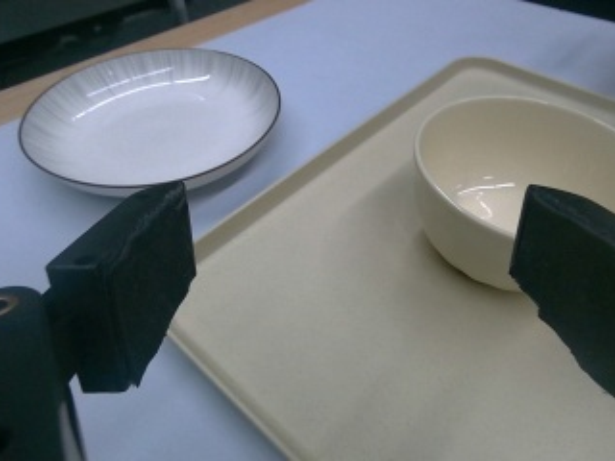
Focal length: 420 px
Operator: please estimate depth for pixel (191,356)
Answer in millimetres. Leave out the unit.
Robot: 195
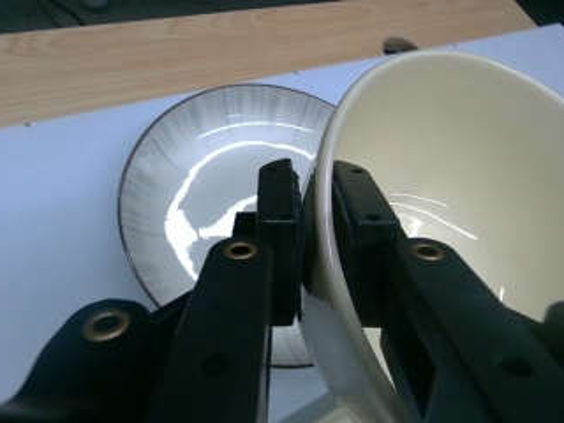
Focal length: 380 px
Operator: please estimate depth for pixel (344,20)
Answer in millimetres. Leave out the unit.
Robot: 403
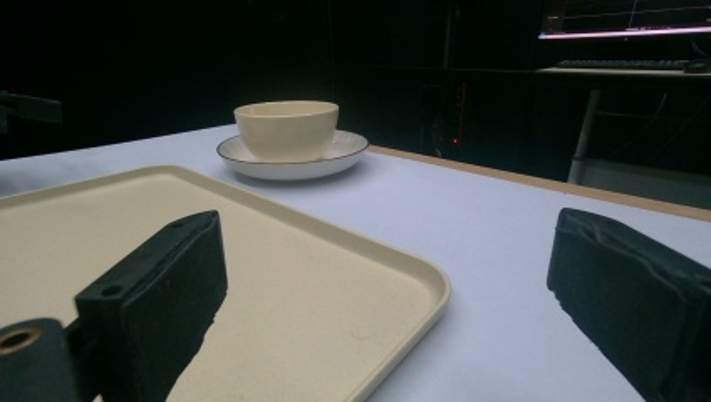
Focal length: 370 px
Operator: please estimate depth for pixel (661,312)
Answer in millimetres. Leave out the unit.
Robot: 57
